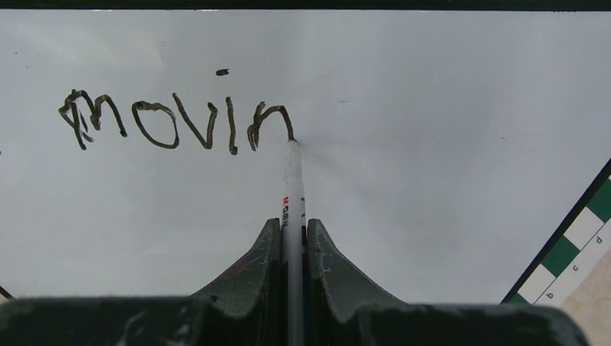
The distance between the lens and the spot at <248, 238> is 24 centimeters.
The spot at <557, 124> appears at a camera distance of 17 centimeters.
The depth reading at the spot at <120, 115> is 17 centimeters.
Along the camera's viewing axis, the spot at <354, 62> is 15 centimeters out.
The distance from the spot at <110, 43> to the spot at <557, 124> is 20 centimeters.
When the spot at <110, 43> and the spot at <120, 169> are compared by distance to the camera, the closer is the spot at <110, 43>.
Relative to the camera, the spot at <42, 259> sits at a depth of 26 centimeters.
